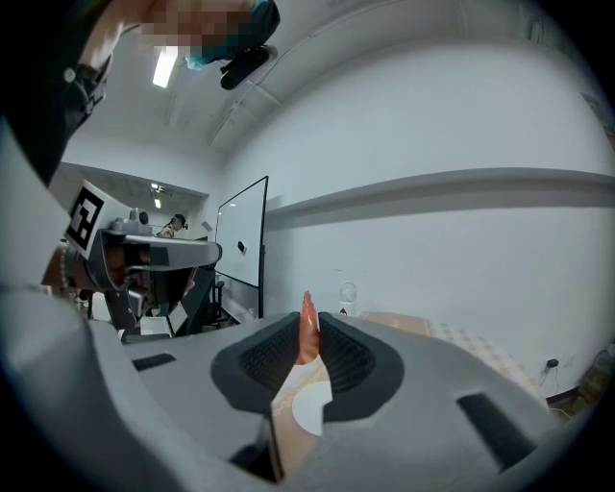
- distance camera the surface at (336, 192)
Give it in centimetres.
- Approximately 84.9cm.
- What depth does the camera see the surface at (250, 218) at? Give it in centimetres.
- Approximately 116.7cm.
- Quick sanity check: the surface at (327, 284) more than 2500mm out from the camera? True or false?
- False.
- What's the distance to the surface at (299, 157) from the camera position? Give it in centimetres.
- Approximately 109.3cm.
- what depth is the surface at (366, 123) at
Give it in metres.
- Approximately 0.737m.
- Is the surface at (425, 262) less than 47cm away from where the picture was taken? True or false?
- False.
